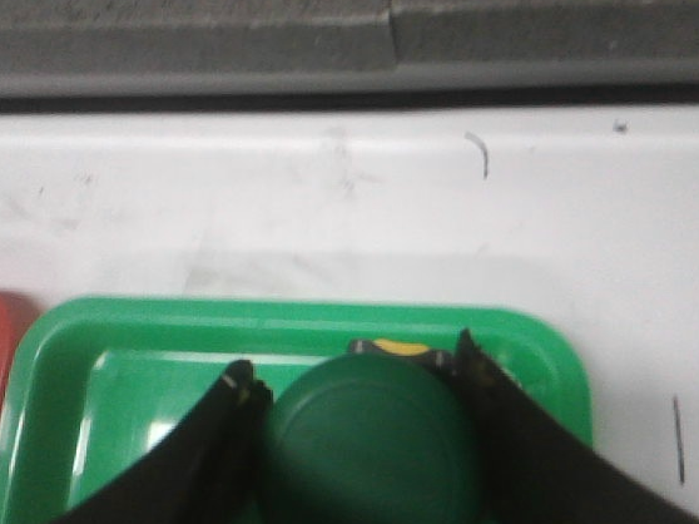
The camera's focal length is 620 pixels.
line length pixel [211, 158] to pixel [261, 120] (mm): 35
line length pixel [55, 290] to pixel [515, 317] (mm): 238
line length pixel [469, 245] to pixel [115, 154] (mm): 205
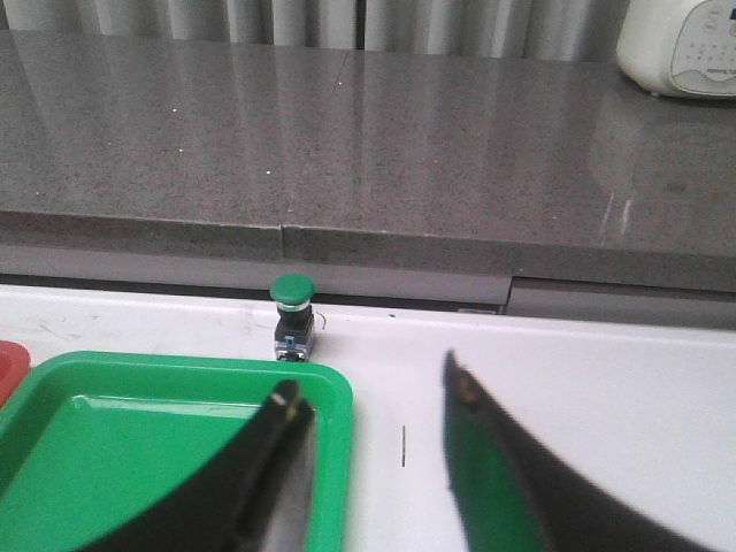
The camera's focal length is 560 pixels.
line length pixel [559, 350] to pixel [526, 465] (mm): 469
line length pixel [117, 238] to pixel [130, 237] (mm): 13
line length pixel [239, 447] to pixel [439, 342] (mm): 450
